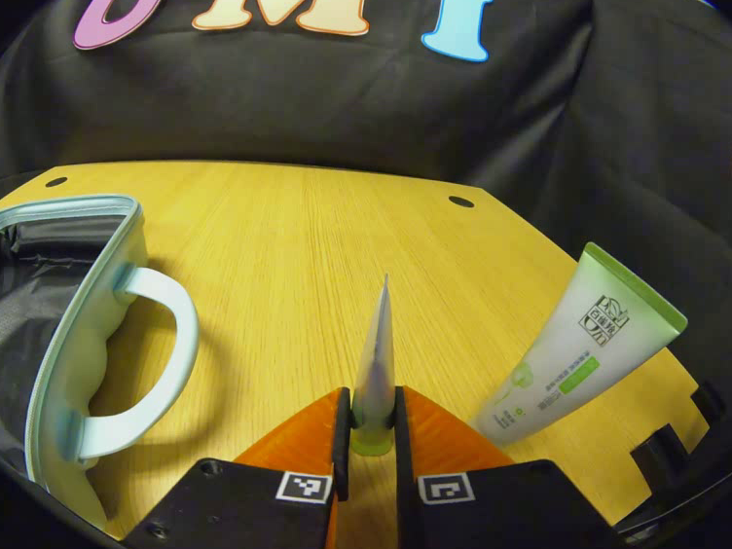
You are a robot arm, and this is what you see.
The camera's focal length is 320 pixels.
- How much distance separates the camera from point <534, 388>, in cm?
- 11.9 cm
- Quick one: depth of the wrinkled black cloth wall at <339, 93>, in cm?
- 52.1 cm
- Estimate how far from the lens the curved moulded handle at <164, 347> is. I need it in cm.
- 17.9 cm
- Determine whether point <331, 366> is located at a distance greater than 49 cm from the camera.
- nope
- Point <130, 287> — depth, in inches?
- 6.4 in
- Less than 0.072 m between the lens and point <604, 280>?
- nope
